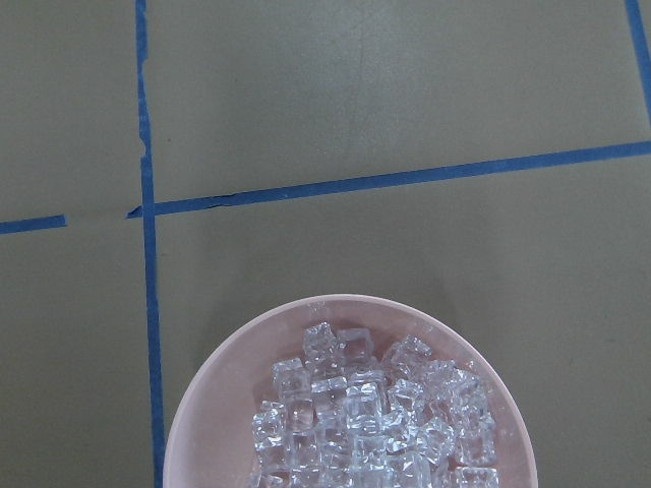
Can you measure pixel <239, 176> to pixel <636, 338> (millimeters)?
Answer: 326
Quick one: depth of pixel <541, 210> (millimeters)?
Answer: 361
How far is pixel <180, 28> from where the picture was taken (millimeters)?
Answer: 407
